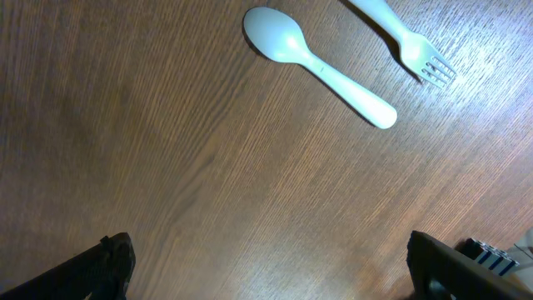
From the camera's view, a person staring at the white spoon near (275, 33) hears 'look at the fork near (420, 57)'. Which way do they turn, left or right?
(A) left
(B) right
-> (B)
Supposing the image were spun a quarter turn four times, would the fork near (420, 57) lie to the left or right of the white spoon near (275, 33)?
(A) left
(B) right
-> (B)
